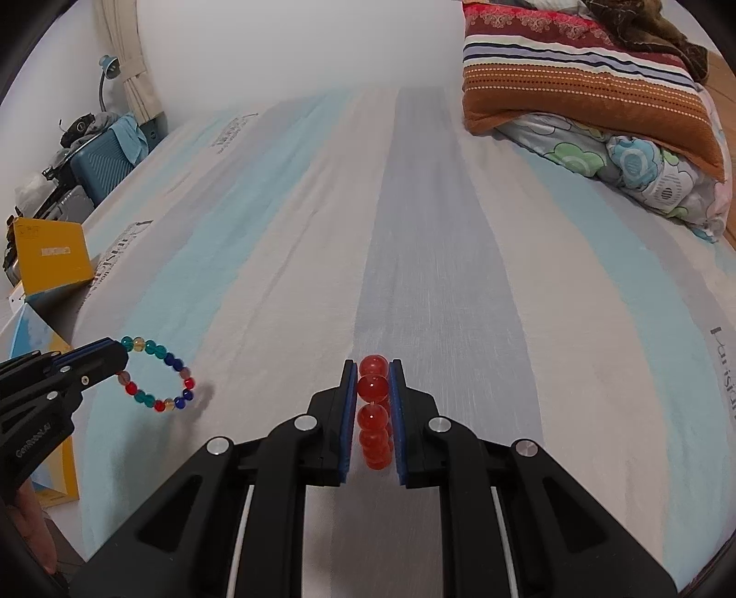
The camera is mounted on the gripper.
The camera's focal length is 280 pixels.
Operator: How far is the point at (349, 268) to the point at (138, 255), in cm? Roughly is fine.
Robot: approx 39 cm
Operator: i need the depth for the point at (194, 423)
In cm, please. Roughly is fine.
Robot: Around 19 cm.
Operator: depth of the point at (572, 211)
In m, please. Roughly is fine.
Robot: The depth is 0.36 m.
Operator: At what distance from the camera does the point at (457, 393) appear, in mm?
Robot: Depth: 199 mm.
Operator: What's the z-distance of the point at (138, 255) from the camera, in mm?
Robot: I'd say 357 mm.
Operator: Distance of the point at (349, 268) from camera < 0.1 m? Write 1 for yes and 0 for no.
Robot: 0
